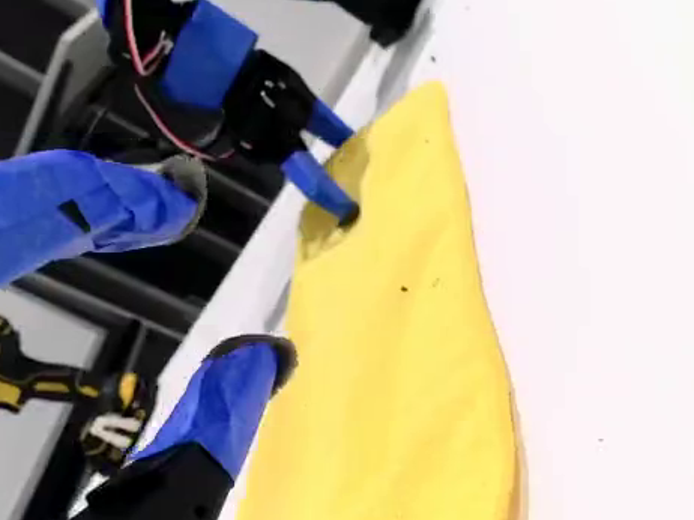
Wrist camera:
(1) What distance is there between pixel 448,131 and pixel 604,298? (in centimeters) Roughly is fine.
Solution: Around 20 centimeters.
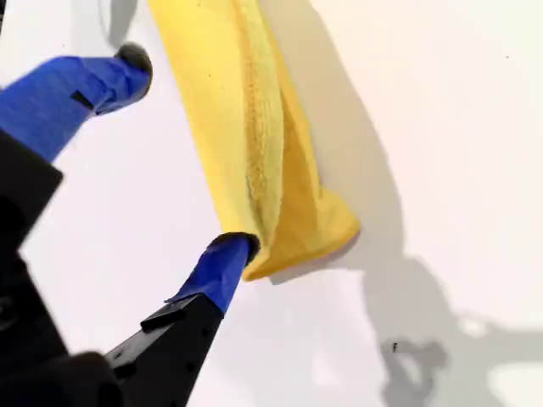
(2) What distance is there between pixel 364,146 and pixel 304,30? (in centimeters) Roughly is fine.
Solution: Around 8 centimeters.
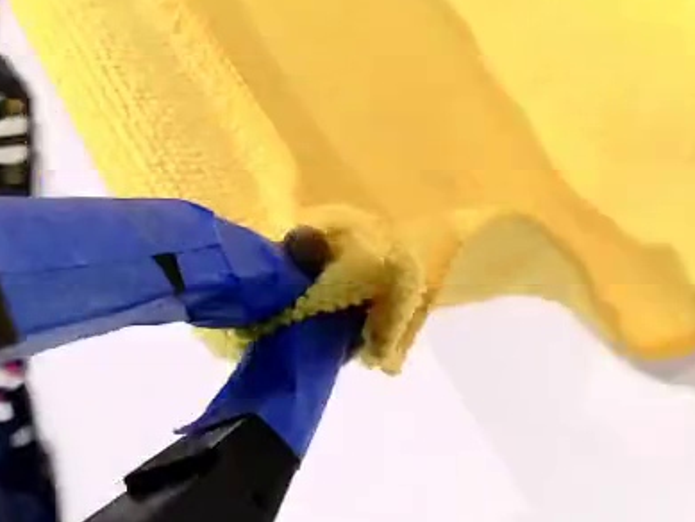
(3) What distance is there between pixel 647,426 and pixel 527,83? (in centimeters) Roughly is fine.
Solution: Around 10 centimeters.
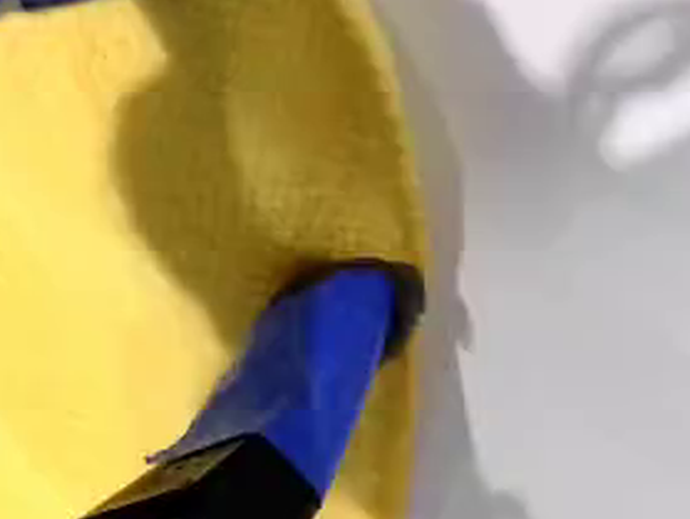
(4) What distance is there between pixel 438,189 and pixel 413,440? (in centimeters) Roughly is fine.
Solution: Around 4 centimeters.
